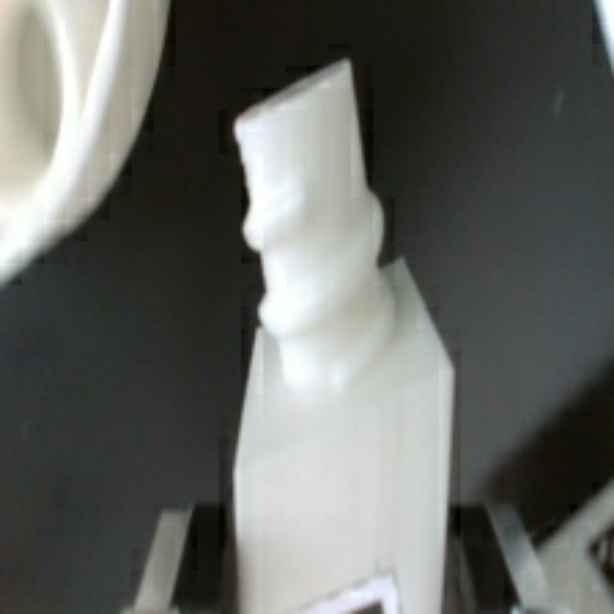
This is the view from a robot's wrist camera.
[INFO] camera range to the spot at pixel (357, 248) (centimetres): 6.7
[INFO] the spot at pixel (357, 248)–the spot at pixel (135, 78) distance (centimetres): 6.7
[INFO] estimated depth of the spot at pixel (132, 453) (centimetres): 13.8
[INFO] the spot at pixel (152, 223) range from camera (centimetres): 12.7
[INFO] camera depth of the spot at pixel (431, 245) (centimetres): 12.9
